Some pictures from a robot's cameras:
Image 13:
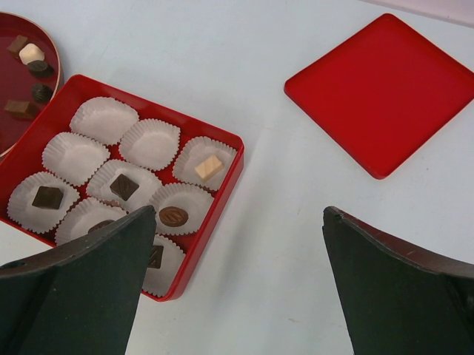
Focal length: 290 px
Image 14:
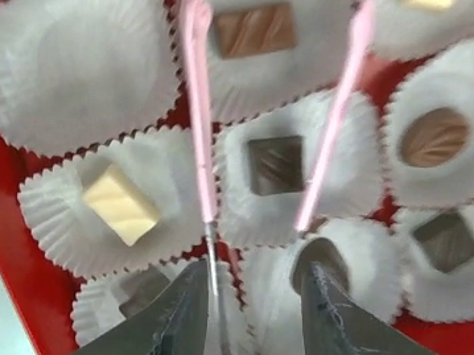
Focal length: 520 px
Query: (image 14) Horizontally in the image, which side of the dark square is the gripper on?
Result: Left.
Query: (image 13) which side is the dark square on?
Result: Left.
